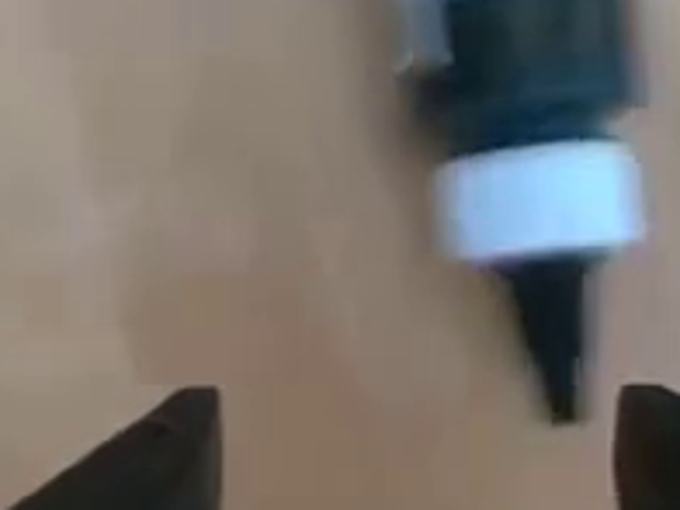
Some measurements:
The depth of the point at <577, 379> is 176 mm.
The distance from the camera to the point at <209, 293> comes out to 175 mm.
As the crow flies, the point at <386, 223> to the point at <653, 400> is 83 mm.
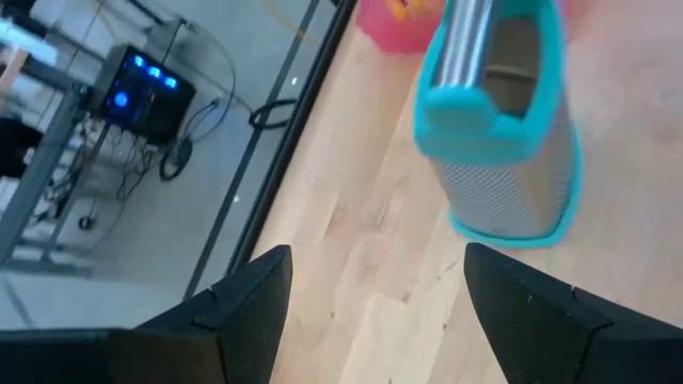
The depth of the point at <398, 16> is 455 mm.
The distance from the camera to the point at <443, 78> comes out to 176 mm.
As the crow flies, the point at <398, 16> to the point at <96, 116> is 2206 mm.
